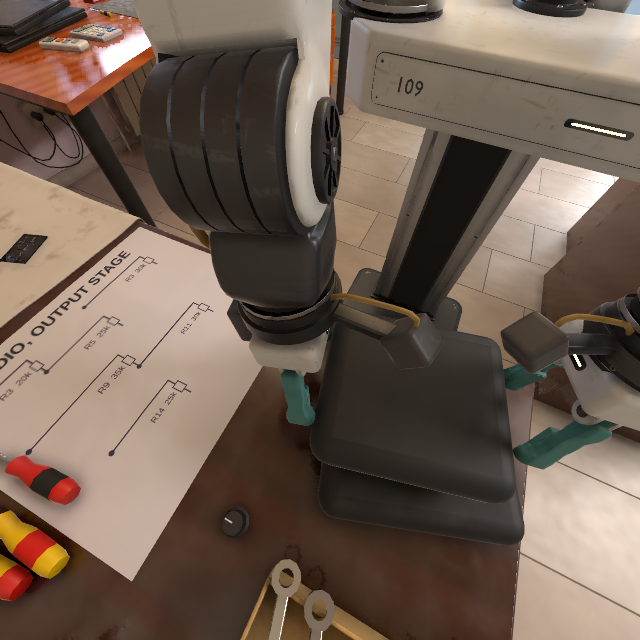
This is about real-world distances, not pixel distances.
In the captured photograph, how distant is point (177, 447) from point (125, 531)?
8.1 cm

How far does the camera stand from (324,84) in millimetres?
110

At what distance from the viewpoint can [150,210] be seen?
5.381 feet

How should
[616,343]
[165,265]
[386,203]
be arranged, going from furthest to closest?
[386,203] → [165,265] → [616,343]

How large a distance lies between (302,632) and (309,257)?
312 mm

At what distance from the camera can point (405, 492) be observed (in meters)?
0.265

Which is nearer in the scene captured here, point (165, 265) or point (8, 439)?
point (8, 439)

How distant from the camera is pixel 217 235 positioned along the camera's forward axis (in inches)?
5.70

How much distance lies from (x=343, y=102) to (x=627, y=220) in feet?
6.587

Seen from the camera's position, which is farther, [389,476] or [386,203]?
[386,203]

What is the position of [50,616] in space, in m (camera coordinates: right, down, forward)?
(-0.229, 0.252, 0.248)

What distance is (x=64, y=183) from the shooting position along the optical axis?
5.602ft

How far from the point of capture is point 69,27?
100.3 centimetres

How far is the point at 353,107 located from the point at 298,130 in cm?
284.1

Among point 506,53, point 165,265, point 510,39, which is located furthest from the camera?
point 165,265

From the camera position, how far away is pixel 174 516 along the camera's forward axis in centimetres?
28.7

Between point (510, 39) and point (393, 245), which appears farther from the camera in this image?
point (393, 245)

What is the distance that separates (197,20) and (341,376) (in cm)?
22.9

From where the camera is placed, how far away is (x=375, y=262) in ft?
4.871

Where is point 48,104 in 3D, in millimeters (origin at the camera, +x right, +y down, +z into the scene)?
(-700, -555, 750)

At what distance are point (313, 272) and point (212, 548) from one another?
0.291 m

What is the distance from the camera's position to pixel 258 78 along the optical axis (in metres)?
0.089

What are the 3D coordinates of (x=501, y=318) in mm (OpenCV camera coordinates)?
(828, -7, 1327)
